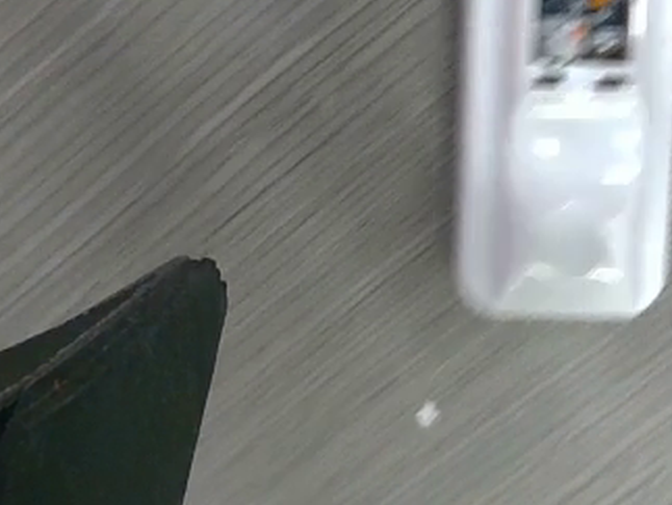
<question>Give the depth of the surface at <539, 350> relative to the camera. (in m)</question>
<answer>0.206m</answer>
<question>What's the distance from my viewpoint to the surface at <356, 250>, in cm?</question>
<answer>20.4cm</answer>
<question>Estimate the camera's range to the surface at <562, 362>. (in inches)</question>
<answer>8.1in</answer>
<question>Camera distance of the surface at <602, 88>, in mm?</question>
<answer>168mm</answer>
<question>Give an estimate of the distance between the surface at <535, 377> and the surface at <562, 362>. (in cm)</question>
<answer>0.8cm</answer>
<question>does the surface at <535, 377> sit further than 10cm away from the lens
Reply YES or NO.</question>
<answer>YES</answer>
